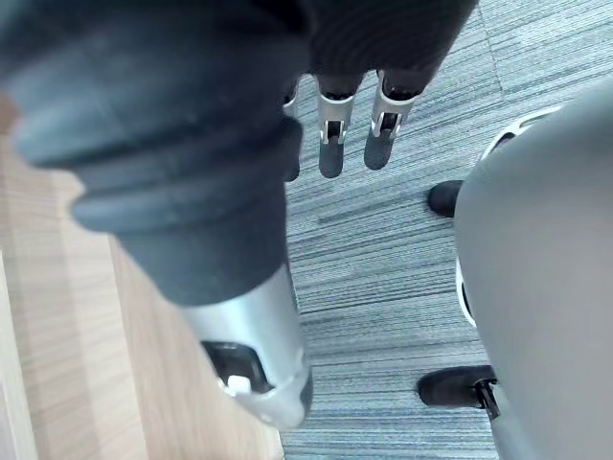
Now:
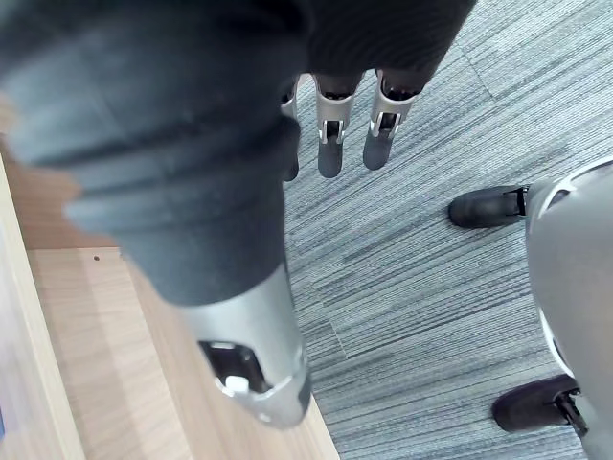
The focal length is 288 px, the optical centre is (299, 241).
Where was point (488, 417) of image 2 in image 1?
[413, 389]
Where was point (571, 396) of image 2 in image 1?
[490, 384]
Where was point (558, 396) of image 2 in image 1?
[479, 382]
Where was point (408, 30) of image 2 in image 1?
on the gripper
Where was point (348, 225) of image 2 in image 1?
[331, 188]
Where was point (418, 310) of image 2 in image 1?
[376, 283]
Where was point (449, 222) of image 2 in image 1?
[427, 206]
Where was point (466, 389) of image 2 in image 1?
[401, 361]
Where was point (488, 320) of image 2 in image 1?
[437, 304]
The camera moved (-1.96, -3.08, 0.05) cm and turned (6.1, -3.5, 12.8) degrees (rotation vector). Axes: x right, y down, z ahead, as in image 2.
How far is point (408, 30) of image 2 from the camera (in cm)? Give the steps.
Match in image 1: it moves with the camera, so can't triangulate
Estimated depth: about 6.9 cm
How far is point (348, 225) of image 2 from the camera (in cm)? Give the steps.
Match in image 1: (331, 188)
Lens distortion: small
With the camera's turn undone = (331, 188) rotated by (-6.1, 3.5, -12.8) degrees = (339, 211)
Shift in y = 211 - 225 = -14 px
Pixels from centre = 211 - 241 = -30 px
Depth = (focal length * move down - pixels from centre * move ahead) / shift = (288 * (-3.08) - (-30) * 0.05) / (-14) = (-887.04 - (-1.5)) / (-14) = -885.54 / (-14) = 63.3 cm
